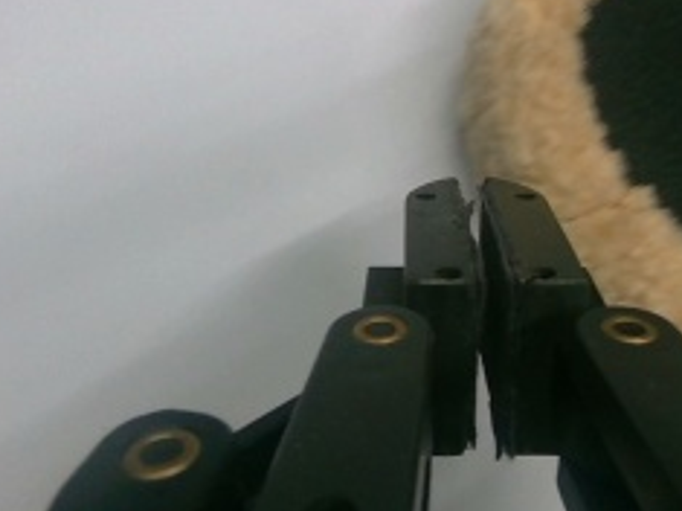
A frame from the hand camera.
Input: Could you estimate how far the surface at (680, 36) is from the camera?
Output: 12.3 cm.
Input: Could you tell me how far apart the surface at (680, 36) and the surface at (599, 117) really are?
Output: 3.1 cm.
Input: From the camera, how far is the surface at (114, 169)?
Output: 12.6 cm.
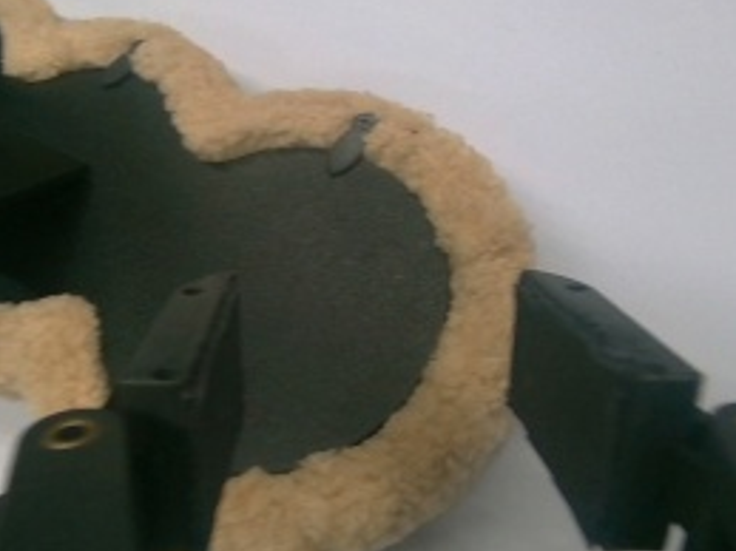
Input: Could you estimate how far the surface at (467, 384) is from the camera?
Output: 13.0 cm.
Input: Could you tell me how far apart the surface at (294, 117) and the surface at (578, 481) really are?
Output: 12.3 cm.
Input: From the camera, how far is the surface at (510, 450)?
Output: 15.4 cm.
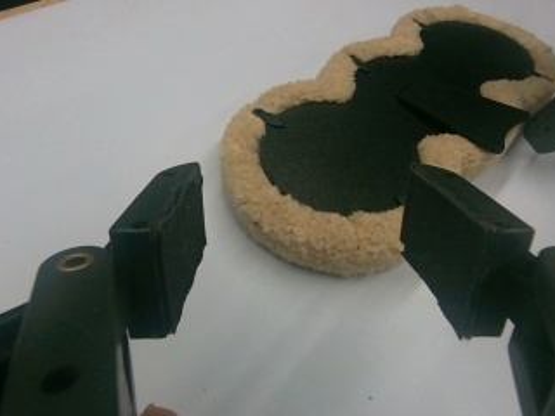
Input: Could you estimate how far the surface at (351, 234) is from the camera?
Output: 17.2 cm.
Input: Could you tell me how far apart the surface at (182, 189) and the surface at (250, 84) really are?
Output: 21.2 cm.
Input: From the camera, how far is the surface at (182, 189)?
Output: 9.3 cm.
